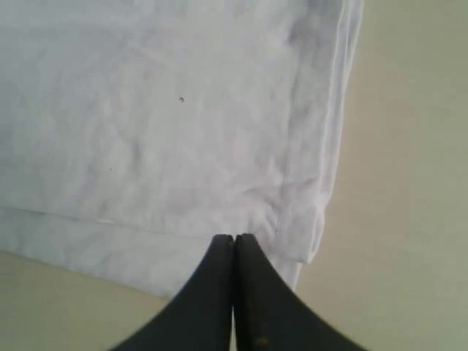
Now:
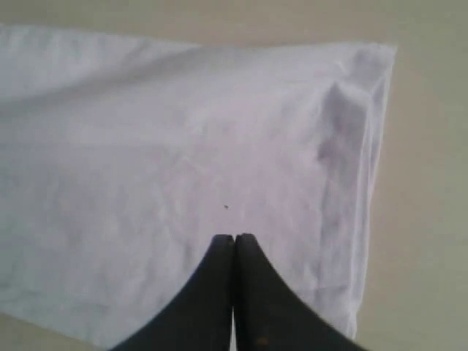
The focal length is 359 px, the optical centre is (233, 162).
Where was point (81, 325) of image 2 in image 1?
[13, 235]
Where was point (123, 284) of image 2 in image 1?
[61, 188]
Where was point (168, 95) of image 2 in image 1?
out of view
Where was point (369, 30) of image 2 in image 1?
out of view
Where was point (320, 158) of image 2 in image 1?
[291, 40]
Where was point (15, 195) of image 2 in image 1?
out of view
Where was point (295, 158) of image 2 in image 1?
[261, 41]
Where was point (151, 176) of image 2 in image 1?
[92, 65]
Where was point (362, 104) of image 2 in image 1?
out of view
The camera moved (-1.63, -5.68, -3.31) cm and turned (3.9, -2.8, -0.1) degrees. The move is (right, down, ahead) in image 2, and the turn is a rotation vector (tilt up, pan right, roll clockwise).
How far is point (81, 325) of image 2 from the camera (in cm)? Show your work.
In image 1: (13, 235)
Lens distortion: small
Corrected for the turn = (13, 235) rotated by (-3.9, 2.8, 0.1) degrees = (33, 258)
Parallax in y = 258 - 325 = -67 px
Pixels from centre = 258 - 162 = 96 px
Depth = (focal length · move down - pixels from centre · move ahead) / parallax = (359 · (-5.68) - 96 · (-3.31)) / (-67) = (-2039.12 - (-317.76)) / (-67) = -1721.36 / (-67) = 25.7 cm
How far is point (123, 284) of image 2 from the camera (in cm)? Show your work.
In image 1: (61, 188)
Lens distortion: small
Corrected for the turn = (61, 188) rotated by (-3.9, 2.8, 0.1) degrees = (81, 212)
Parallax in y = 212 - 284 = -72 px
Pixels from centre = 212 - 162 = 50 px
Depth = (focal length · move down - pixels from centre · move ahead) / parallax = (359 · (-5.68) - 50 · (-3.31)) / (-72) = (-2039.12 - (-165.5)) / (-72) = -1873.62 / (-72) = 26.0 cm
